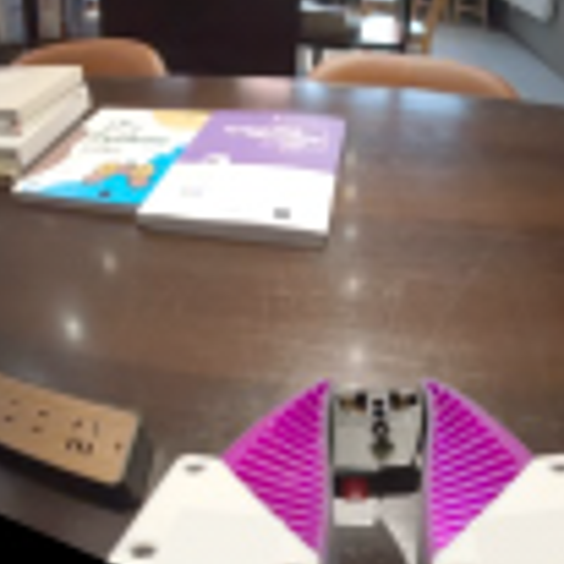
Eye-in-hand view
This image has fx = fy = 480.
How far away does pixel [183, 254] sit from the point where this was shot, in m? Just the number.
0.454
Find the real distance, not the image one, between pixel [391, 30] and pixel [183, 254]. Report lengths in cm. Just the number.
169.8
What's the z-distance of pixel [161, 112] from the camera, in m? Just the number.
0.680
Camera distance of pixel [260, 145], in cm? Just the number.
58.5
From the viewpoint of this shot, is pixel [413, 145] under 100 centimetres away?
yes
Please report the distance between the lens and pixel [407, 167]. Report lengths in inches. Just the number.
22.8
